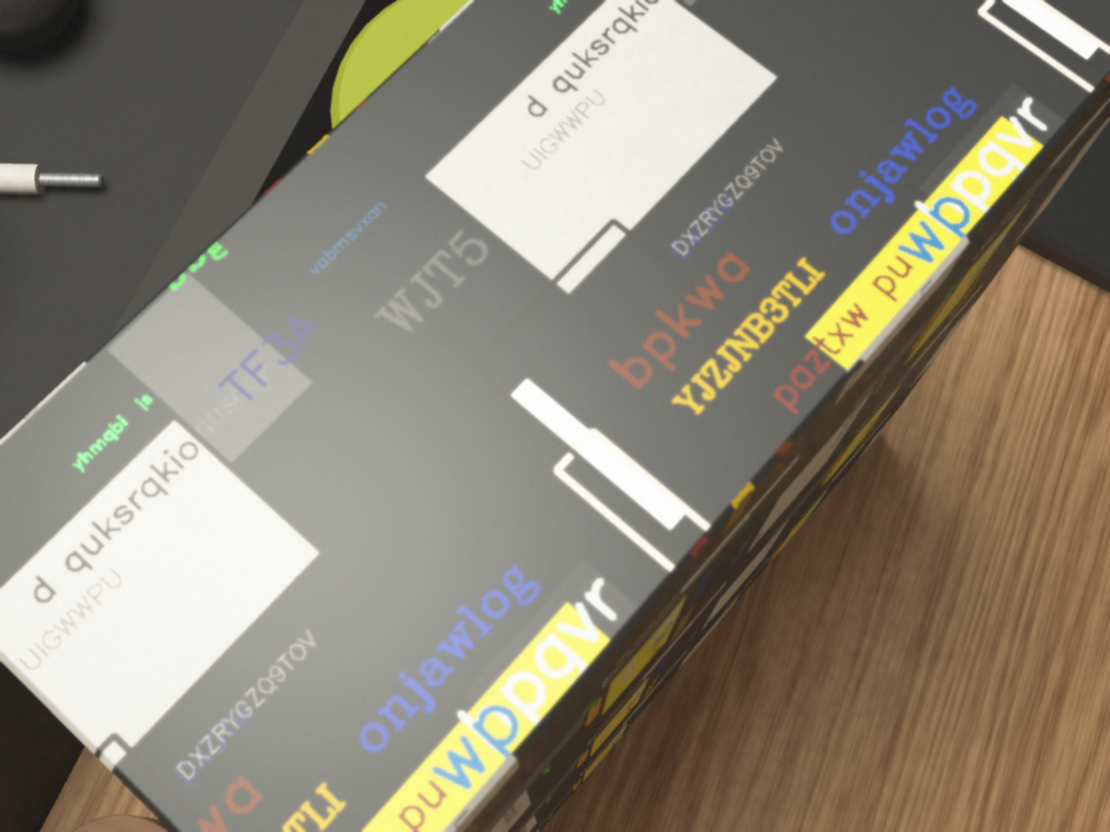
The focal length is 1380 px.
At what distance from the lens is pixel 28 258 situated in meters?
0.394

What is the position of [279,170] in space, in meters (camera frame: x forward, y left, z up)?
(0.328, 0.065, 0.058)

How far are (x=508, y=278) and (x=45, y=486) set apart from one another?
5.4 cm

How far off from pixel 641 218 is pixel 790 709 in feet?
0.754

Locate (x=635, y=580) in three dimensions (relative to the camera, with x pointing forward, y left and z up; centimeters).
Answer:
(14.2, -0.8, -1.7)

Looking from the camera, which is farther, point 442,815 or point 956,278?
point 956,278

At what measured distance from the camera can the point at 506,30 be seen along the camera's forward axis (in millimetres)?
163

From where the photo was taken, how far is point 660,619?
169 mm

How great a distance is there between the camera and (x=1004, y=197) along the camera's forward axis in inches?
6.18

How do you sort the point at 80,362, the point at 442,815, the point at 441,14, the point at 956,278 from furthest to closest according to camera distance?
the point at 80,362
the point at 441,14
the point at 956,278
the point at 442,815

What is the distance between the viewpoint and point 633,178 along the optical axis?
6.19 inches

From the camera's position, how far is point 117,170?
0.403m

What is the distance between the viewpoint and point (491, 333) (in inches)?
5.95

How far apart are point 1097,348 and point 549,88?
0.904 ft

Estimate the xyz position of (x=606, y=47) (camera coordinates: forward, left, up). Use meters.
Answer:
(0.163, -0.006, 0.043)

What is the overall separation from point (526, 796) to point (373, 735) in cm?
6.3

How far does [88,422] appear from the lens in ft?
0.485

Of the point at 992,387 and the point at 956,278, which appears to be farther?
the point at 992,387

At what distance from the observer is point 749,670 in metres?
0.360

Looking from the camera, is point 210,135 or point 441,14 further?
point 210,135

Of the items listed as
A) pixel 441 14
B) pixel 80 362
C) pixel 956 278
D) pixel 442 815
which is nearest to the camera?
pixel 442 815

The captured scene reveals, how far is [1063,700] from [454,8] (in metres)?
0.231
